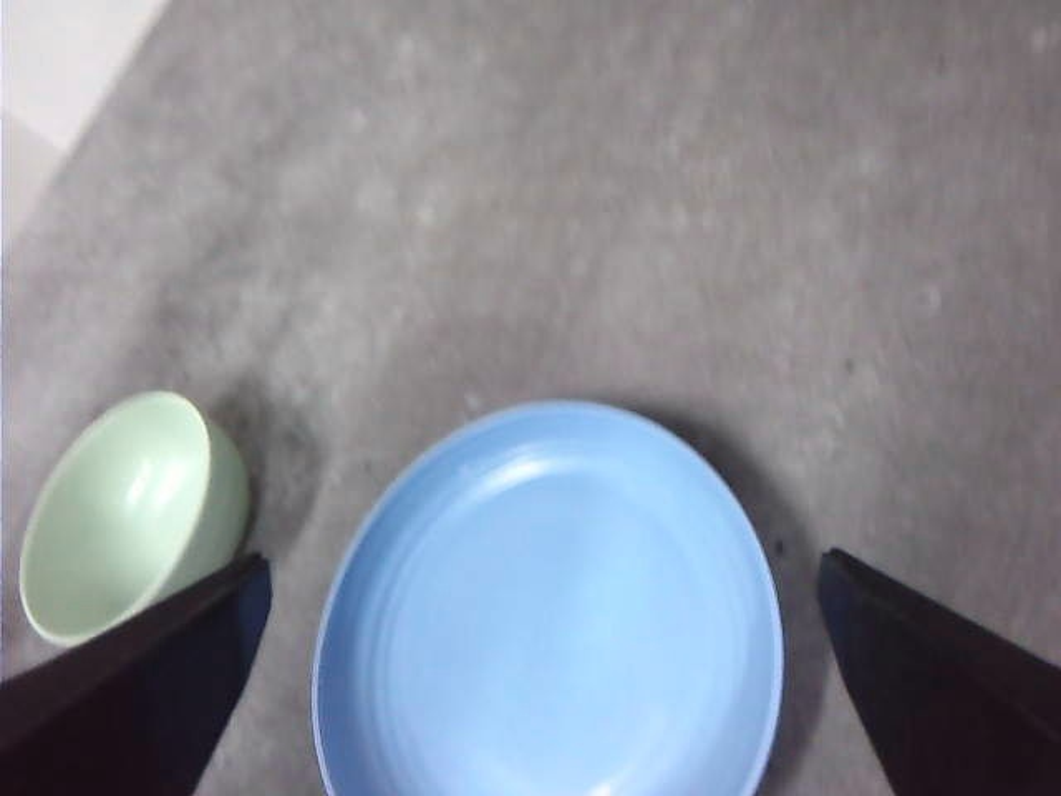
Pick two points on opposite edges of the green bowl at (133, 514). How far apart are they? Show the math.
True size ~ 14.7 cm
Opposite edges: (20, 567), (237, 449)
Apparent size = sqrt((237 - 20)**2 + (567 - 449)**2) = 247 px
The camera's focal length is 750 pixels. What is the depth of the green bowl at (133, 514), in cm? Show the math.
Depth = focal length * true size / apparent size = 750 * 14.7 / 247 = 44.6 cm
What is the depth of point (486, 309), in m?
0.413
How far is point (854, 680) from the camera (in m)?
0.110
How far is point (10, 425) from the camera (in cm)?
58.9
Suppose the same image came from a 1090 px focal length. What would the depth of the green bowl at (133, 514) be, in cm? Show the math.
Depth = focal length * true size / apparent size = 1090 * 14.7 / 247 = 64.9 cm
